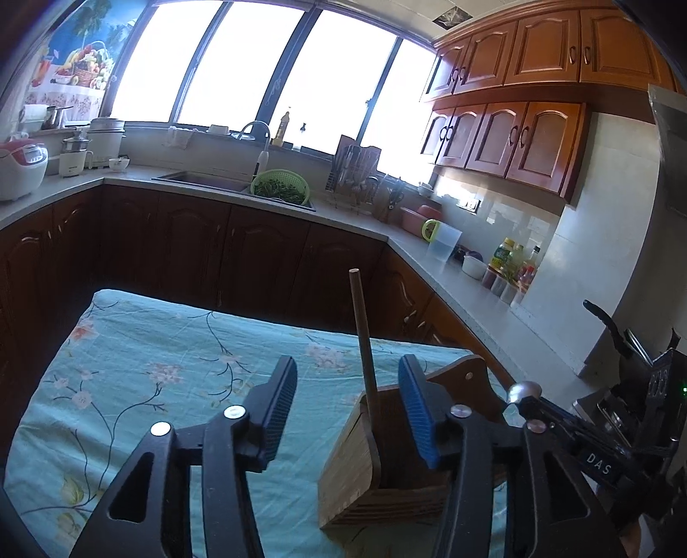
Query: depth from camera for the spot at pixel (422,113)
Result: Depth: 166.0 centimetres.
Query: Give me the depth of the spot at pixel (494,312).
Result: The depth is 77.8 centimetres.
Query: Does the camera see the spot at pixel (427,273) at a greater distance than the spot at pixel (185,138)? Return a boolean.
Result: False
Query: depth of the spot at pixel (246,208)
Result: It's 101.1 centimetres away.
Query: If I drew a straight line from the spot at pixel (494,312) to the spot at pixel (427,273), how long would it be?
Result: Roughly 26.4 centimetres.
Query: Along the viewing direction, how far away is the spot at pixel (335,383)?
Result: The camera is 32.6 centimetres from the spot at pixel (335,383).
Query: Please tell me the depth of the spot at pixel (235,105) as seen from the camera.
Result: 135.0 centimetres from the camera.
